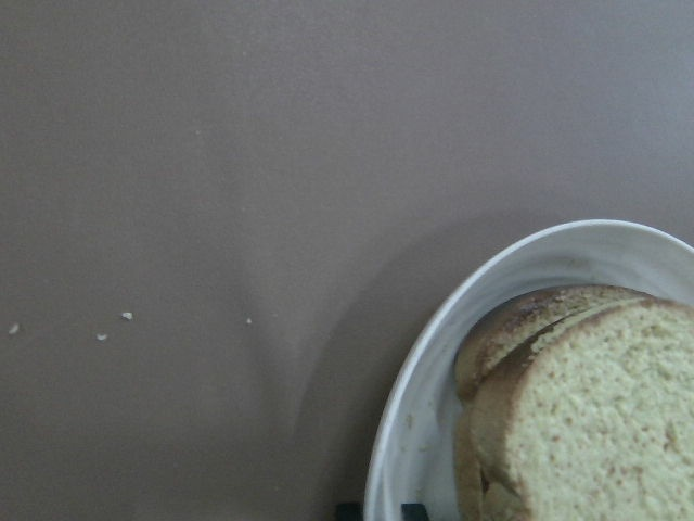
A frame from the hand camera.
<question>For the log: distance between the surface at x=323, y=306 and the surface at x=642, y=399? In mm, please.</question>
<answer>105 mm.</answer>
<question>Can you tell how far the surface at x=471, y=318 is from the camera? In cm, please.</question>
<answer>17.5 cm.</answer>
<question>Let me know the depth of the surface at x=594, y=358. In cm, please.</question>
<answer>15.7 cm.</answer>
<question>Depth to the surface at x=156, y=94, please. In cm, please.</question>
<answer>15.9 cm.</answer>
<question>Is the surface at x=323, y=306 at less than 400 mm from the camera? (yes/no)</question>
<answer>Yes.</answer>
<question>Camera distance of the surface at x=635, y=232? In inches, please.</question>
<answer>7.5 in.</answer>
